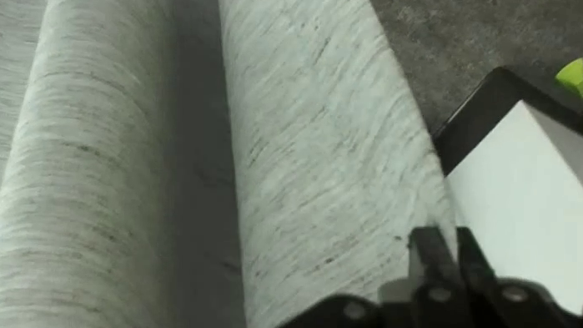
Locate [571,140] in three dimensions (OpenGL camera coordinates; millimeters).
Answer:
(793, 66, -1693)

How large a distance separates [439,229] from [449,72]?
1.674m

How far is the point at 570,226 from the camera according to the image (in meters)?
1.406

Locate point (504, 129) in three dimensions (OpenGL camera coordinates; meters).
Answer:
(0.603, 0.097, -1.707)

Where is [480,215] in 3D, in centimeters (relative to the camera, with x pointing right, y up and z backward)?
(52.6, -14.4, -166.7)

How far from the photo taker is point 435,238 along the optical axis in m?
0.154

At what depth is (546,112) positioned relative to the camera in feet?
5.758

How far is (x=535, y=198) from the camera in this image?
1.528 meters

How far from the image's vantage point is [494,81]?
1777mm

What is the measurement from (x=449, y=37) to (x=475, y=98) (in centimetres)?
23.7

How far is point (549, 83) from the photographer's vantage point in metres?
1.844

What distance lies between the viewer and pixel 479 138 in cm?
177.6

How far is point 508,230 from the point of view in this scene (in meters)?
1.566

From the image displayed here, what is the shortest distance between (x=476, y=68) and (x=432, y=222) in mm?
1699

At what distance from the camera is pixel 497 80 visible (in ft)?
5.816
